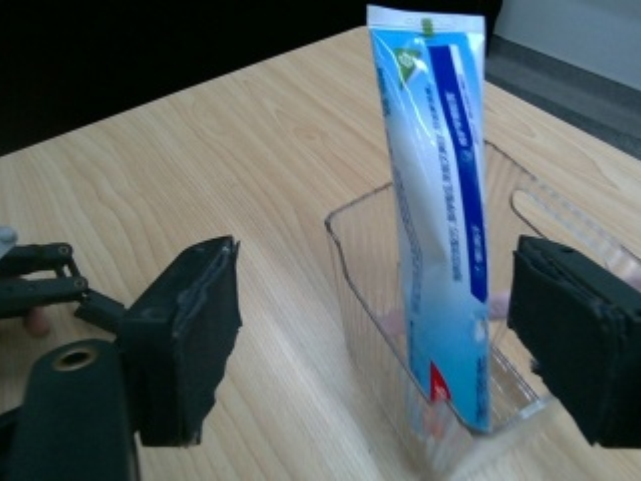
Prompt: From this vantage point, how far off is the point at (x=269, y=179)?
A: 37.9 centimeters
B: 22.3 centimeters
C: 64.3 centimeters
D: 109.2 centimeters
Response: A

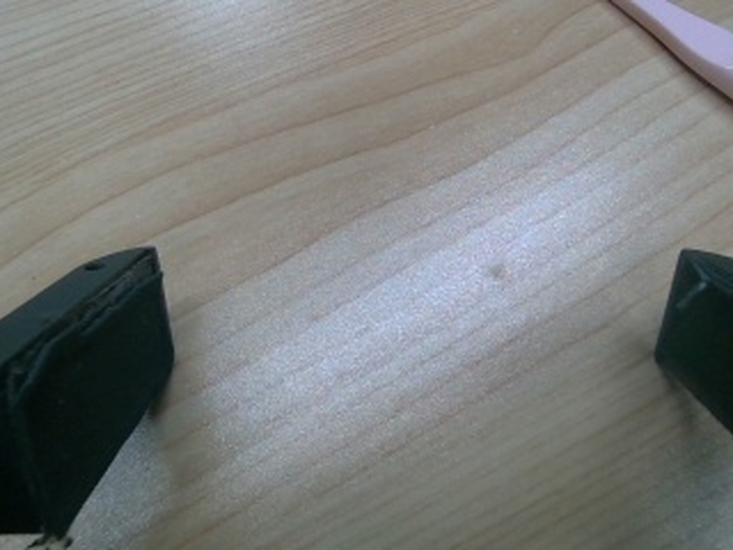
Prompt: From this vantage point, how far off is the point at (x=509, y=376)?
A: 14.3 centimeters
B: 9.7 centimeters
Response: B

